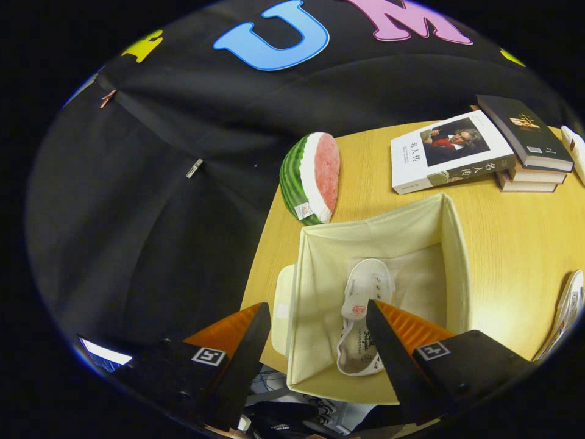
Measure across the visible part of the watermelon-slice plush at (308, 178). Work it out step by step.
Physical size ≈ 14.5 cm
Edge pixels: (279, 176), (337, 180)
Apparent size = √((337 - 279)² + (180 - 176)²) = 58 px
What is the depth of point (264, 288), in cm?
53.9
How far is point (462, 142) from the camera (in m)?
0.279
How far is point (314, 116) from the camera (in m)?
0.594
